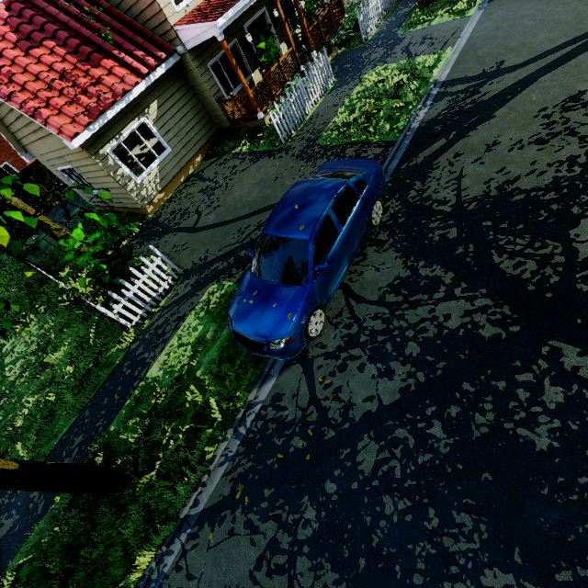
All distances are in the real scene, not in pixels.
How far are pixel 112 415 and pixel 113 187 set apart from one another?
8.82 m

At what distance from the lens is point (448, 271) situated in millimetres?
5027

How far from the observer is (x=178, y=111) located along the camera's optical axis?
11680 millimetres

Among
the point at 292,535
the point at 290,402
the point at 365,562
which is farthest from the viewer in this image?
the point at 290,402

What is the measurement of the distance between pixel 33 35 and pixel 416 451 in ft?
50.8

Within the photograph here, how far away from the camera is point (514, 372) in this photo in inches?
150

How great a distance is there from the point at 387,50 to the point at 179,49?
772cm

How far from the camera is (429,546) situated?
325cm

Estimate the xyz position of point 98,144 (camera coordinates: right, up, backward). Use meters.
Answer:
(-6.58, 5.03, -9.91)

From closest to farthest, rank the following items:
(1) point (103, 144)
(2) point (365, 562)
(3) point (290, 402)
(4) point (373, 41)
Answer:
(2) point (365, 562)
(3) point (290, 402)
(1) point (103, 144)
(4) point (373, 41)

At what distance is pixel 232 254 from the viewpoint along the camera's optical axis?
7.88 meters

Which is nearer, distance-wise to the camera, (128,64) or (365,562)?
(365,562)

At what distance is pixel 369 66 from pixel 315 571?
46.9 feet

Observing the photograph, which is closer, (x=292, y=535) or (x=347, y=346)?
(x=292, y=535)

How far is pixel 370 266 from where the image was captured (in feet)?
19.1

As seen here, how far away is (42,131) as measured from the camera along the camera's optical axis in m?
10.2

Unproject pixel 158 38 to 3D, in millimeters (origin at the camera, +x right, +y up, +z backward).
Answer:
(-4847, 9152, -10516)

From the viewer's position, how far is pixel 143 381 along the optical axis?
6598mm

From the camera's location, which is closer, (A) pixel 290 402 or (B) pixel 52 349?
(A) pixel 290 402

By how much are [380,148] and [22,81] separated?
36.0 feet

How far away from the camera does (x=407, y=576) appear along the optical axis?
10.5 feet

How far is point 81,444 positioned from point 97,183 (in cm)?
993

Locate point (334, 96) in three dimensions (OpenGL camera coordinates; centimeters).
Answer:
(151, 727, -1084)
